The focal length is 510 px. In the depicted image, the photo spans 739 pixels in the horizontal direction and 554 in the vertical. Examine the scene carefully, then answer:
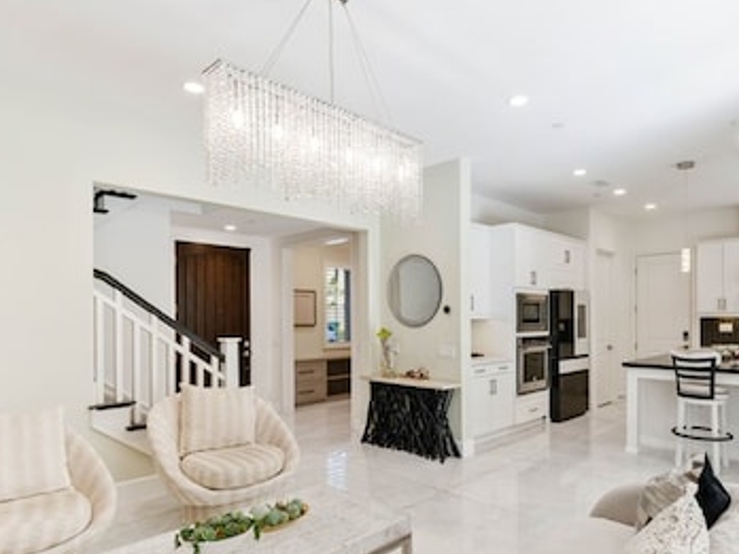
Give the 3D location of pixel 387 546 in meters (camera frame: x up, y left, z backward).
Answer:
(-1.21, -0.09, -2.19)

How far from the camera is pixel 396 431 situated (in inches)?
199

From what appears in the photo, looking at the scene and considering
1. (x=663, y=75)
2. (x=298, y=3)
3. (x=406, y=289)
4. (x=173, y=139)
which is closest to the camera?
(x=298, y=3)

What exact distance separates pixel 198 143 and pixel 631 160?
13.1 feet

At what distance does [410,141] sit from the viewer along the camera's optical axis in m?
3.23

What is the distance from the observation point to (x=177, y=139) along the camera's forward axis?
4.08 meters

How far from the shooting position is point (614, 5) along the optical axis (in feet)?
8.24

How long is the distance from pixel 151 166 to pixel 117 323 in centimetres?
121

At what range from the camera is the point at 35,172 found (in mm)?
3441

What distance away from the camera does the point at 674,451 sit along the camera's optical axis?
4.63 meters

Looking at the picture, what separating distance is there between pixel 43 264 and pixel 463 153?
11.5 ft

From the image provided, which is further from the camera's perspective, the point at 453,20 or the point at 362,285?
the point at 362,285

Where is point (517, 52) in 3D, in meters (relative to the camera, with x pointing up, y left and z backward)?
(1.29, -0.87, -3.00)

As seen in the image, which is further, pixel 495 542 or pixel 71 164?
pixel 71 164

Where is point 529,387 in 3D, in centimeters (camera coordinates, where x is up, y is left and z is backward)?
(-131, -190, -576)

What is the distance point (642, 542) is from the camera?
4.21 feet

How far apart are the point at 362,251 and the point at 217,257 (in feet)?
8.11

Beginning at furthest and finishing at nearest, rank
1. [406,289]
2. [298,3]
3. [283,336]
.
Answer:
[283,336] > [406,289] > [298,3]

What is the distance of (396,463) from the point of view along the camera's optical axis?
178 inches

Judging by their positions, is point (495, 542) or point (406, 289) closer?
point (495, 542)

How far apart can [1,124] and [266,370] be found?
4.43m

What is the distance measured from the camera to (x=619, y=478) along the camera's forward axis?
12.9ft

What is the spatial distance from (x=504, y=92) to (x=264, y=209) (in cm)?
218
